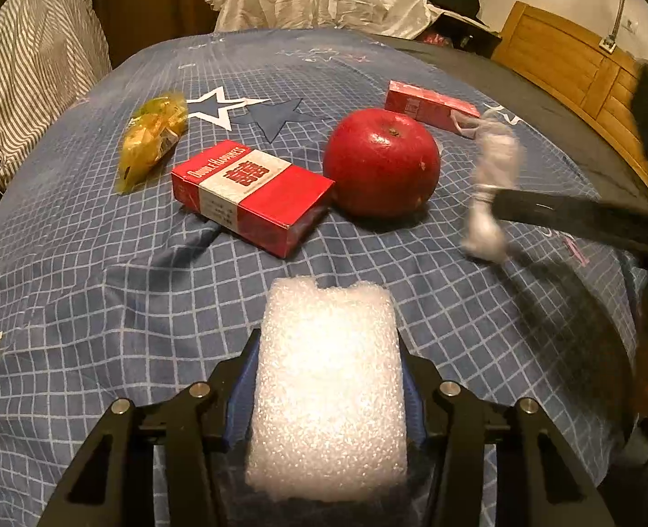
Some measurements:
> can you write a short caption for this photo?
a gripper holds a white foam block over a bed with a few small items scattered on it.
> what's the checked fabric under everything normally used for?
covering a bed
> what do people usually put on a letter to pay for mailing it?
a postage stamp
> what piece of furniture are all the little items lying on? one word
bed
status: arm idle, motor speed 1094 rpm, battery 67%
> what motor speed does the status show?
the motor speed is 1094 rpm.
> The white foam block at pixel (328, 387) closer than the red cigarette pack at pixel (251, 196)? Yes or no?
yes
